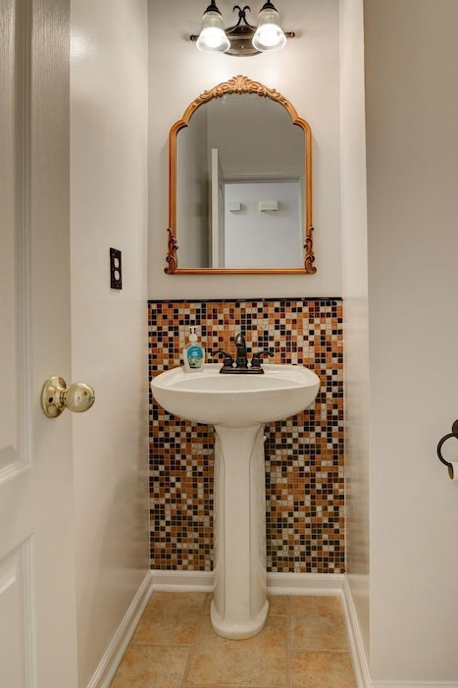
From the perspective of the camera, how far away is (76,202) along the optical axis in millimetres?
1406

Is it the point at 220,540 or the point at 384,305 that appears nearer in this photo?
the point at 384,305

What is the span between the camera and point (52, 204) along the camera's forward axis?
74 centimetres

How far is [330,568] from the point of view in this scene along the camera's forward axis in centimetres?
212

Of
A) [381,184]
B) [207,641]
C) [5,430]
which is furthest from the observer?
[207,641]

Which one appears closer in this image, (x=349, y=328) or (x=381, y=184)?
(x=381, y=184)

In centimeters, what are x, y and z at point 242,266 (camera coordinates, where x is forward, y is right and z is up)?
(210, 6, 32)

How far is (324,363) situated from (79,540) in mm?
1111

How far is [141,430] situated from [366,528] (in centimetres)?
97

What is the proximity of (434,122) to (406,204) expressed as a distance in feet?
0.80

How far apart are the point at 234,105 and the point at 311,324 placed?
0.97 meters

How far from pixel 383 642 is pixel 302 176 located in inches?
65.5

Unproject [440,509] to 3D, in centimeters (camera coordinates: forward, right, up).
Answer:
(144, 60, -47)

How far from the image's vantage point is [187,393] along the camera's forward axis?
1591 millimetres

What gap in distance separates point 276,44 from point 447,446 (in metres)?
1.63

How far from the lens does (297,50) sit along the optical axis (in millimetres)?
2027

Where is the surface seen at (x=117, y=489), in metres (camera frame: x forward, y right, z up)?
(1.78, -0.38, -0.49)

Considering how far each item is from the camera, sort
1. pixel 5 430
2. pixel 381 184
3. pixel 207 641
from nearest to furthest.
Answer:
pixel 5 430
pixel 381 184
pixel 207 641

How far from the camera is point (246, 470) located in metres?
1.83

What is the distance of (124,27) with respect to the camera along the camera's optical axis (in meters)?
1.79

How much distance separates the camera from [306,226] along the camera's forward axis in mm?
2066

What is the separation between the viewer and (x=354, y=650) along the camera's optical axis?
1.71m
